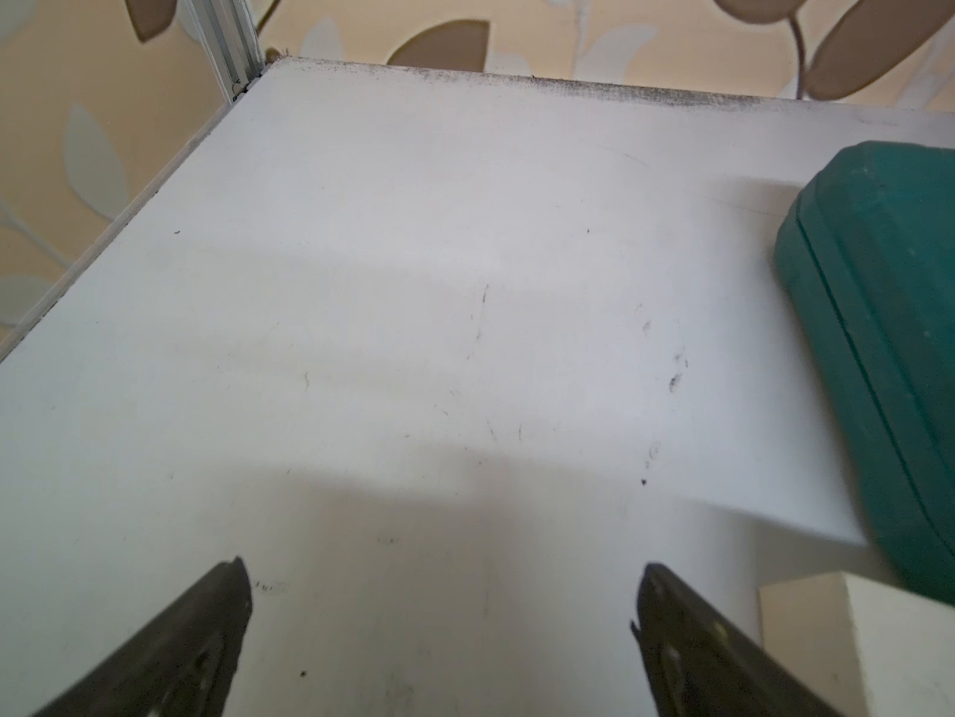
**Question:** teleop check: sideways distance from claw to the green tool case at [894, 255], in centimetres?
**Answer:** right: 17.0

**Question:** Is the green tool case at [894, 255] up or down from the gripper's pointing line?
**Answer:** up

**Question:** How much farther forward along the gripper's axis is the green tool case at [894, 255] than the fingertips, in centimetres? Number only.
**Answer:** 8.6

